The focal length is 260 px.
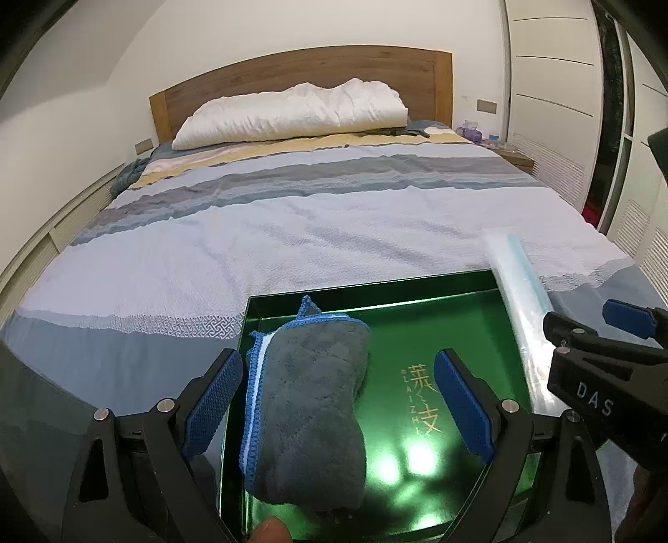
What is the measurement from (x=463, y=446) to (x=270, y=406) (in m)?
0.144

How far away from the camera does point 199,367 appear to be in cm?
21.8

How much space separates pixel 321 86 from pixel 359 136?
1.702 ft

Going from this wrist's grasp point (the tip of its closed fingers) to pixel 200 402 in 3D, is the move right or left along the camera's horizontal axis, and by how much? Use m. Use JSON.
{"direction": "left", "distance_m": 0.044}

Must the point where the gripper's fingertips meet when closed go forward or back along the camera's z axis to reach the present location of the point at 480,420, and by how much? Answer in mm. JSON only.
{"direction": "back", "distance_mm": 65}

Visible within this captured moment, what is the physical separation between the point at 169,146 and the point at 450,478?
1544 millimetres

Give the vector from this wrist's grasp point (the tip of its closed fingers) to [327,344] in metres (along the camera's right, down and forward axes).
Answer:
(-0.004, 0.009, 0.044)

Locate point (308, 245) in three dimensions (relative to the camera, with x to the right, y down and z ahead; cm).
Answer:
(-3.5, -4.8, 35.2)

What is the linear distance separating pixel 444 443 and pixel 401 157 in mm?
681

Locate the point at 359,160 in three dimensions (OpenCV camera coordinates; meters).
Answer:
(0.068, -0.325, 0.640)

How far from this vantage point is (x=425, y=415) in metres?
0.171

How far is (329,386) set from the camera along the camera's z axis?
0.487 feet

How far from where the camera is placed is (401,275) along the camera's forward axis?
29.2cm

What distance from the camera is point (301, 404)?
140 mm

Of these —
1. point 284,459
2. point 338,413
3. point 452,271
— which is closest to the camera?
point 284,459

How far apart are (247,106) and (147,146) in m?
0.921

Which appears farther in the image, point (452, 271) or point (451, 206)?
point (451, 206)

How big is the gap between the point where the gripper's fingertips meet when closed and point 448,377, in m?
0.060

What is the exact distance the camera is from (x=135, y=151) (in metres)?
1.180

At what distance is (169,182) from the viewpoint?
726mm

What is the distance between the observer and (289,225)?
0.399 m

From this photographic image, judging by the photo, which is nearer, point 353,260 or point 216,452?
point 216,452

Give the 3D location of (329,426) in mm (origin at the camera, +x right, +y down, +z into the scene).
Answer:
(-3, 81, 128)

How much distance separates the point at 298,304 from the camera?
0.838 ft

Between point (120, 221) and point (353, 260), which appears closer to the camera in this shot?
point (353, 260)

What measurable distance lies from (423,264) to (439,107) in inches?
53.06

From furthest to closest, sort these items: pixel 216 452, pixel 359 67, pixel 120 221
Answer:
pixel 359 67 → pixel 120 221 → pixel 216 452
